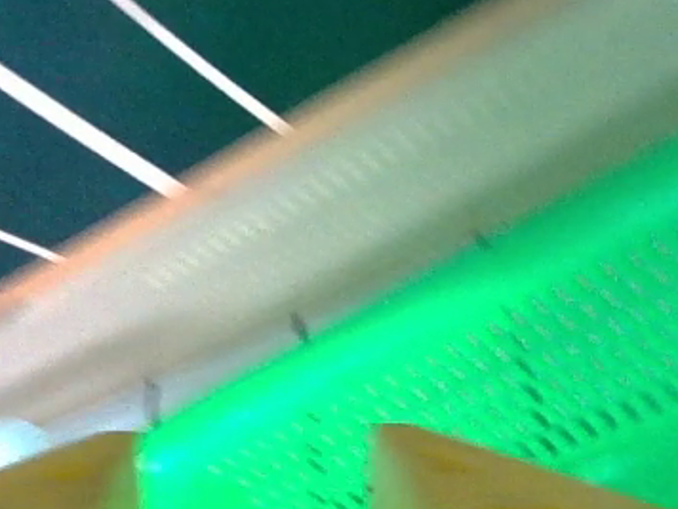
Give a pixel on the green perforated plastic basket, and its distance along the optical axis in cm. It may not be in the frame, in which case answer "n/a". Answer: (619, 355), 24 cm
Of the two, pixel (532, 265) and pixel (357, 109), which one is farther back? Answer: pixel (357, 109)
How much distance separates the camera from pixel (435, 368)? Report lengths in cm. A rough figure will do. Number only. Answer: 24
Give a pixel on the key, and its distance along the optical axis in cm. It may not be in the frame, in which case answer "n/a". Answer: n/a
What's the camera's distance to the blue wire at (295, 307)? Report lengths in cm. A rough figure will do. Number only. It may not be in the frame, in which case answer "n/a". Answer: n/a
